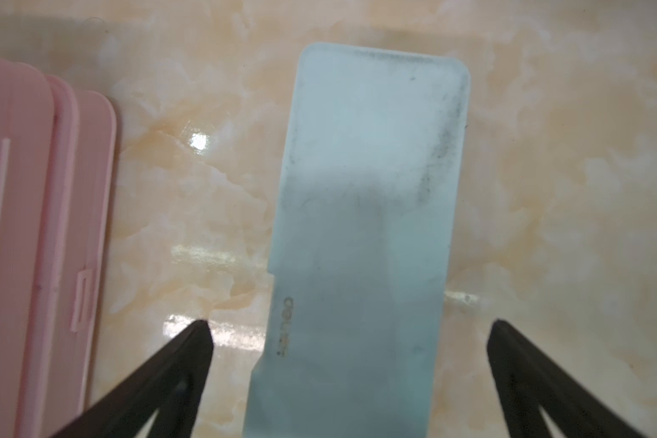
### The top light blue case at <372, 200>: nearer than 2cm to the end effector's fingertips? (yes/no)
no

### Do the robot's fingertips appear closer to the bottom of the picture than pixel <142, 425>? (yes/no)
no

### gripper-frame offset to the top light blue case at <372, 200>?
right: 0.6cm, then up: 3.7cm, then forward: 2.5cm

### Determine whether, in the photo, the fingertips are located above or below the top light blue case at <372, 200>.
below

